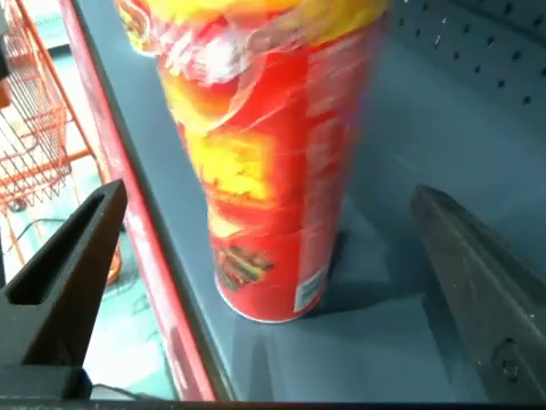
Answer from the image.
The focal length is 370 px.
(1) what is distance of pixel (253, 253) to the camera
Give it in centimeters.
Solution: Around 16.8 cm.
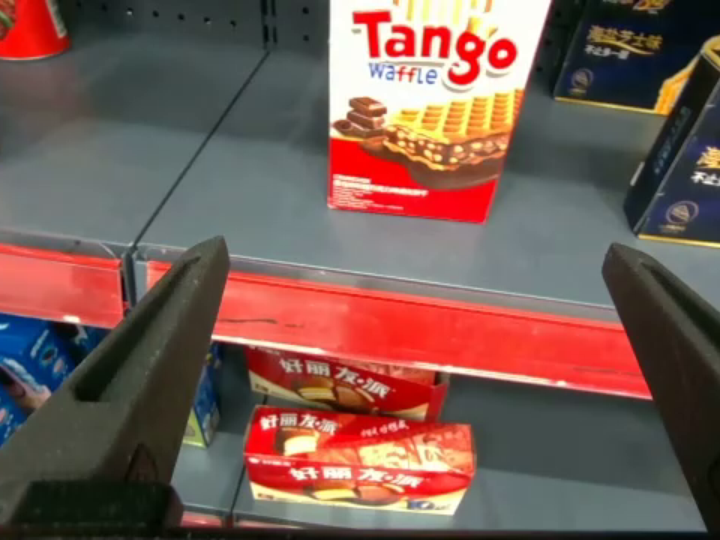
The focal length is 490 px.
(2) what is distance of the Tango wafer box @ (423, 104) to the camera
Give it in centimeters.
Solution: Around 24.5 cm.
